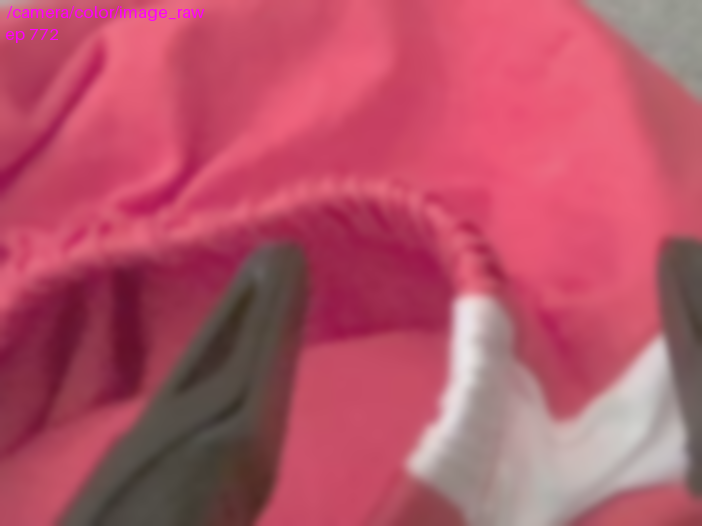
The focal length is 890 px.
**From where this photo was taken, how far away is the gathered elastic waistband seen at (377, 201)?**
13.0 cm

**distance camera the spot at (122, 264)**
14.6 cm

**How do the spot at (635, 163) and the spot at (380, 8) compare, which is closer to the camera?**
the spot at (635, 163)

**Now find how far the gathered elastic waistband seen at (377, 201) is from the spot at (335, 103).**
1.9 cm

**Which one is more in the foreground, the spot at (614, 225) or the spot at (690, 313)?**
the spot at (690, 313)

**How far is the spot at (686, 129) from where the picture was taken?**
12.2 cm

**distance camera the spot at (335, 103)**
13.9 cm

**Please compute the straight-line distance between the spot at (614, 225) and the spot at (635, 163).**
0.9 cm

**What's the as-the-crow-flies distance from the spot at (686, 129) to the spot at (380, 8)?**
5.2 cm

